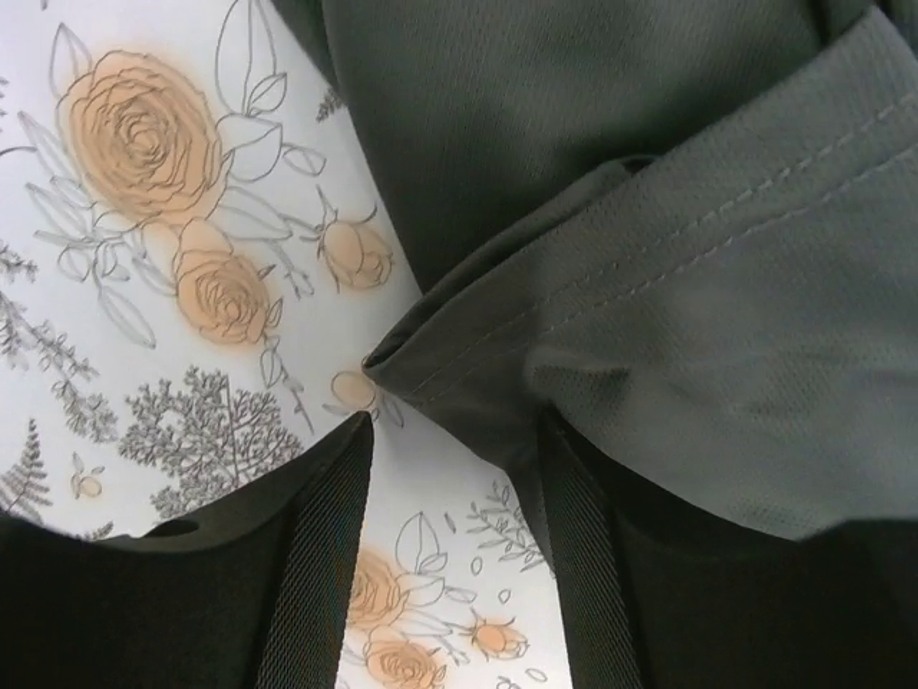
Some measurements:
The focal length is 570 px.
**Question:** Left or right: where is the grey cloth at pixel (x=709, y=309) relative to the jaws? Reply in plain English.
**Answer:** Right, judging by the image.

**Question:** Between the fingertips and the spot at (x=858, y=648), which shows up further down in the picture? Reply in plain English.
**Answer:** The spot at (x=858, y=648) is further down in the picture.

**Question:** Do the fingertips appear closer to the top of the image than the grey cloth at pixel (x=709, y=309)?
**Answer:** No.

